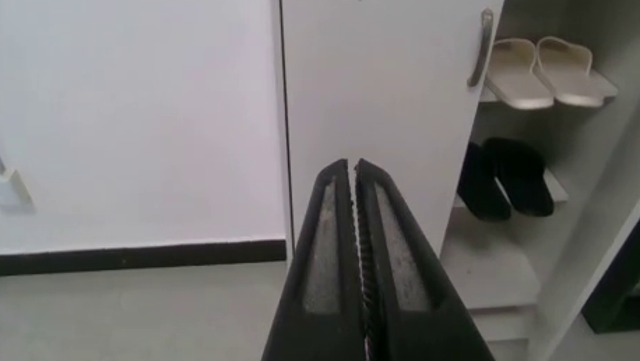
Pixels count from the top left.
### how far away is the spot at pixel column 315, row 9 from the spot at pixel column 2, row 253
Give it in centimeters. A rough figure will do. Answer in JSON.
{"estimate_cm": 91}

### dist the spot at pixel column 482, row 287 to the spot at pixel column 523, row 101? Give it in centimeters. A rough figure will do. Answer in JSON.
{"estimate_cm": 41}

### Tell me how far into the scene the spot at pixel column 315, row 9 sits, measured from the camera. Give it in centimeters. A rough figure will do. Answer in JSON.
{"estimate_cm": 45}

### How far does the camera sit from the spot at pixel column 185, row 107? Give it in centimeters. A rough figure will do. Answer in JSON.
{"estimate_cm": 79}

### What distance separates the spot at pixel column 556, row 304 from the camera? Give it in centimeters. A rough figure will do. Answer in JSON.
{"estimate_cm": 79}

### Of the spot at pixel column 523, row 101 and the spot at pixel column 2, row 253, which has the smaller depth? Answer in JSON.
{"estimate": "spot at pixel column 523, row 101"}

